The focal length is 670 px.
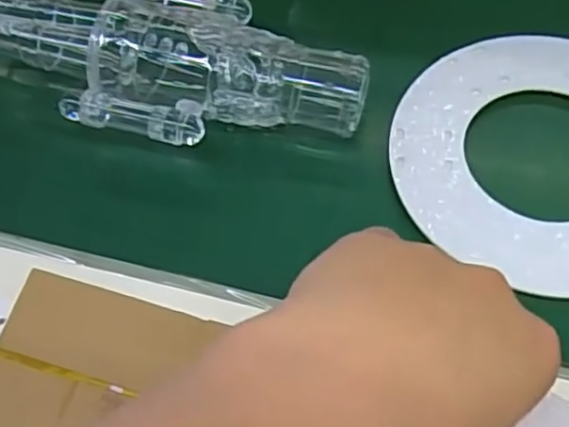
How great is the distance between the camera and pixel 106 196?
484 mm

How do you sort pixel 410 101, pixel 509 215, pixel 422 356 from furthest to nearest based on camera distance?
1. pixel 410 101
2. pixel 509 215
3. pixel 422 356

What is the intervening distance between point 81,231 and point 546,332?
35.1cm

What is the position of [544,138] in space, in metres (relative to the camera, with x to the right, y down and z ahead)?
(0.170, -0.050, 0.446)

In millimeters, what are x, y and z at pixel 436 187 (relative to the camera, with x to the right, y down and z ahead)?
(96, -17, 429)

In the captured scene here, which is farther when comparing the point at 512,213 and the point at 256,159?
the point at 256,159

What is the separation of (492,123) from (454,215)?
2.98 inches

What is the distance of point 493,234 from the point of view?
0.41m

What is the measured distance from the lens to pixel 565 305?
0.39 meters

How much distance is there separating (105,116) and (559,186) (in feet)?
0.97

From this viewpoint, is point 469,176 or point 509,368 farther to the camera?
point 469,176

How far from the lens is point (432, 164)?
0.44 m

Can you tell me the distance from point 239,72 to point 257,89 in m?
0.02

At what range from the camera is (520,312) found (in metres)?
0.23

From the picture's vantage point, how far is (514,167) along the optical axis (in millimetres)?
436

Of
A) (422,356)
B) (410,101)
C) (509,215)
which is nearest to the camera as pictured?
(422,356)

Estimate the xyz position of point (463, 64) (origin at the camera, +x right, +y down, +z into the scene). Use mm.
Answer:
(124, -104, 472)

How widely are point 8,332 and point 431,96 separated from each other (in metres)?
0.31

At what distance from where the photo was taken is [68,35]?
0.48 metres

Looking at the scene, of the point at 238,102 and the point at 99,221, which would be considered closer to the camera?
the point at 238,102

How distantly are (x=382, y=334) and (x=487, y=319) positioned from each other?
0.04 meters

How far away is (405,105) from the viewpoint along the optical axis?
1.508ft

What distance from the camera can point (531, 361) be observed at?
216mm
